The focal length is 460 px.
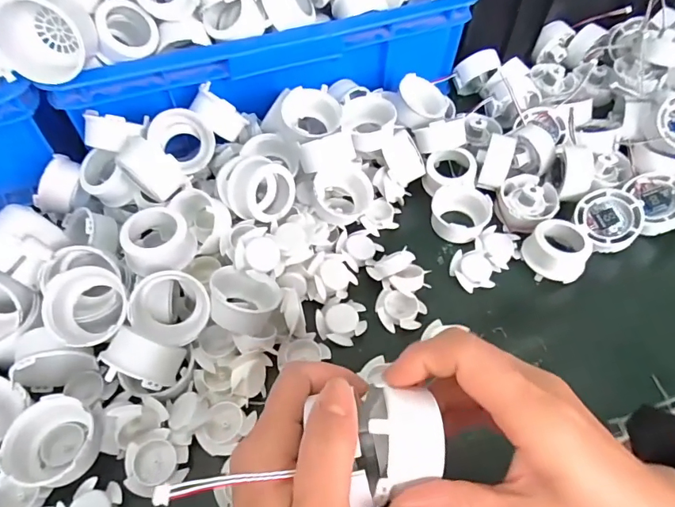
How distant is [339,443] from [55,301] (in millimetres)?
240

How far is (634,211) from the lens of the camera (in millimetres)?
401

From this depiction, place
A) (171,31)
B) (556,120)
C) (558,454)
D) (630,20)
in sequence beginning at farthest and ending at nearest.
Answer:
(630,20) → (556,120) → (171,31) → (558,454)

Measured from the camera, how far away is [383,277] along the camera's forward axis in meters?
0.387

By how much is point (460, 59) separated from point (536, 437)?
44.6cm

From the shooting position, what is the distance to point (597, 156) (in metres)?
0.457

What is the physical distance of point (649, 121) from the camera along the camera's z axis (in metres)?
0.459

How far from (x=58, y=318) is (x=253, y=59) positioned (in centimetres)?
27.2

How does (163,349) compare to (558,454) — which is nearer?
(558,454)

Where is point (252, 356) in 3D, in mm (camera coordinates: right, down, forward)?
(-62, 75, 332)

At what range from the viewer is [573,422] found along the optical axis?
0.597 ft

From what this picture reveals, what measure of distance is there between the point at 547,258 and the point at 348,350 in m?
0.188

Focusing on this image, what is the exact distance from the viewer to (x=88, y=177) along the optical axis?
1.318 ft

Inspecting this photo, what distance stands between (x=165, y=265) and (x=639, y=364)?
37.7 centimetres

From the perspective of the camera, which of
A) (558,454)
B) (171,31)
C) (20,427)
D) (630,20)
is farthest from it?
(630,20)

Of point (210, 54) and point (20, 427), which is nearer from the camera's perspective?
point (20, 427)

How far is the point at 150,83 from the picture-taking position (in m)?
0.399

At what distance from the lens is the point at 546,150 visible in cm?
44.0

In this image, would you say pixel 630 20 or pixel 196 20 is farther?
pixel 630 20

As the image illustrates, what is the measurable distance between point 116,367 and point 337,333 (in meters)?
0.161

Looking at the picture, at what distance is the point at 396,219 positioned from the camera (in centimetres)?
44.4

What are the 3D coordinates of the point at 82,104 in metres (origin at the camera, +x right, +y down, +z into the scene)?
(-0.217, -0.128, 0.389)

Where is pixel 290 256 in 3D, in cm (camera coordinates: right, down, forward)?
(-3.8, 0.2, 36.4)
